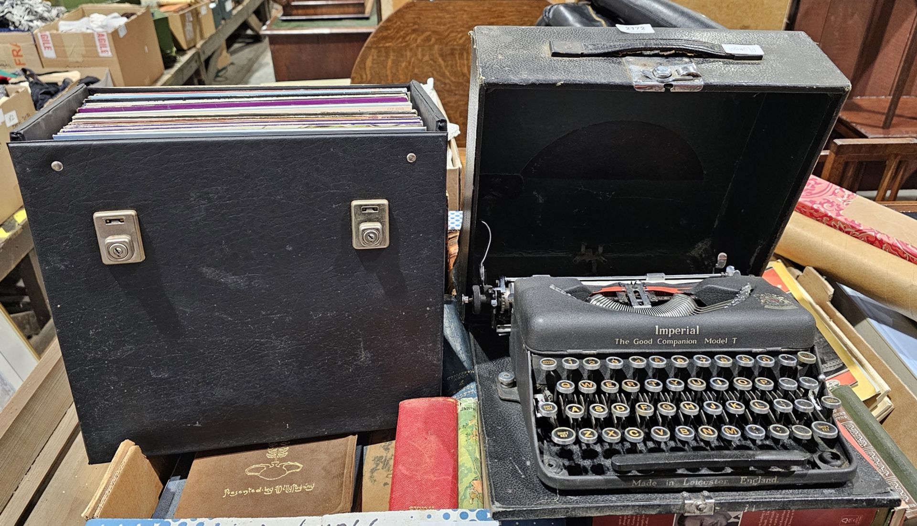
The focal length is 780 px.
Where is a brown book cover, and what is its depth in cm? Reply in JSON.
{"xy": [272, 481], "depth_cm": 77.4}
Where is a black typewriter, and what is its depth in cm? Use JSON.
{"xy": [670, 383], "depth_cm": 67.1}
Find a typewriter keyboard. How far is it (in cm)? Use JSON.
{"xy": [686, 420], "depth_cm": 66.7}
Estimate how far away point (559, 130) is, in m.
0.798
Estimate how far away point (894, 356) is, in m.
0.939
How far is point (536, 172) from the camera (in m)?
0.822
